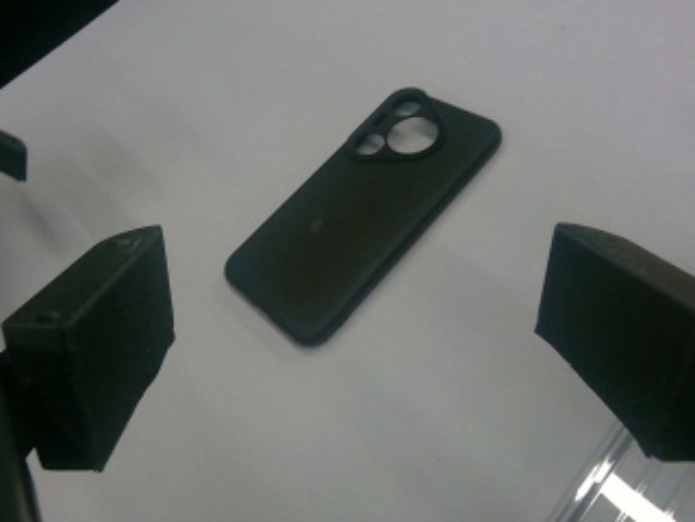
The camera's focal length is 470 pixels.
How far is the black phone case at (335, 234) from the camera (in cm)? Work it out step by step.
True size ≈ 16.0 cm
Edge pixels: (266, 313), (450, 107)
Apparent size = √((450 - 266)² + (313 - 107)²) = 276 px
Depth = focal length · true size / apparent size = 470 · 16.0 / 276 = 27.2 cm
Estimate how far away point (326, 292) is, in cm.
23.5
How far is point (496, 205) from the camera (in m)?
0.246
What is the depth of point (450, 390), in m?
0.203
